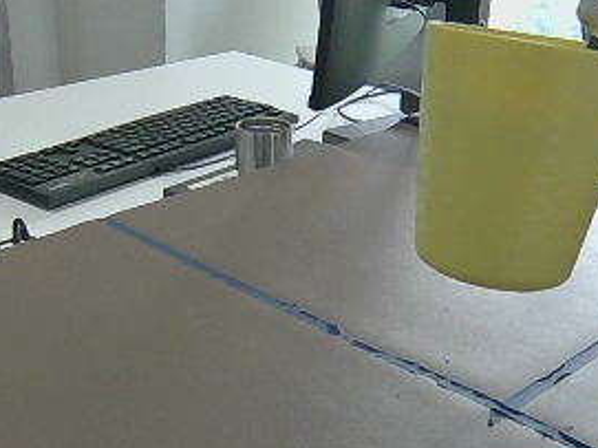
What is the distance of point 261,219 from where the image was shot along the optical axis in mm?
865

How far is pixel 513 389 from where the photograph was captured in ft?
2.03

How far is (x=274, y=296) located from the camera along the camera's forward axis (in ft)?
2.39

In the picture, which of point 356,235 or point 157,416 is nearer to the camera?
point 157,416

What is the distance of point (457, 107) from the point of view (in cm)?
35.7

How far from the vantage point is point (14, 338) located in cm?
66.4

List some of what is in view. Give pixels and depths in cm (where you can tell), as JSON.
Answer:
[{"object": "yellow cup", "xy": [513, 153]}, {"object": "keyboard", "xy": [135, 146], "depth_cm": 128.0}]

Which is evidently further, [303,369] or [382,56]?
[382,56]

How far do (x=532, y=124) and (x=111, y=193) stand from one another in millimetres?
883

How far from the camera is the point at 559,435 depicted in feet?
1.88

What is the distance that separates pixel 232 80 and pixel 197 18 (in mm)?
826

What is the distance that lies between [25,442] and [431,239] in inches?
10.82

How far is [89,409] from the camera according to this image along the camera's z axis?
1.928ft

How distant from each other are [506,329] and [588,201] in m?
0.33

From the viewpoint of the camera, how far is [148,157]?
1236mm

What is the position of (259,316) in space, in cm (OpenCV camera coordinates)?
(-2.7, 6.3, 69.9)

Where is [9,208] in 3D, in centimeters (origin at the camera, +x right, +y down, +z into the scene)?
(-31.6, -1.7, 112.4)

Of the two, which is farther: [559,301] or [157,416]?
[559,301]
